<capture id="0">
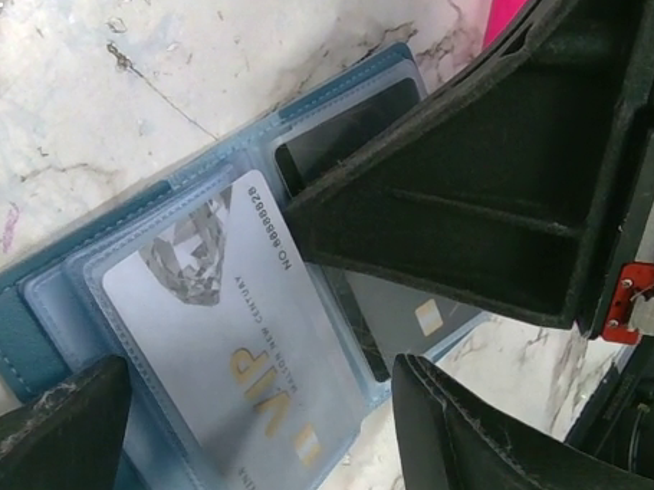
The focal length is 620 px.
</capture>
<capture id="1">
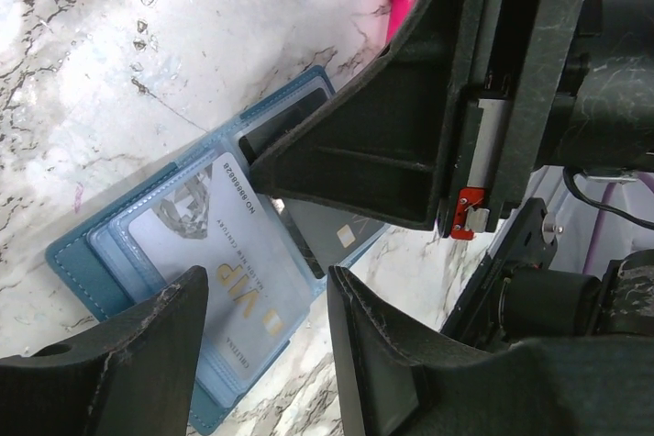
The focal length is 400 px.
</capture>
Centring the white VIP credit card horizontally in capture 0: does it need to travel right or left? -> right
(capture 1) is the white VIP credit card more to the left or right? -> left
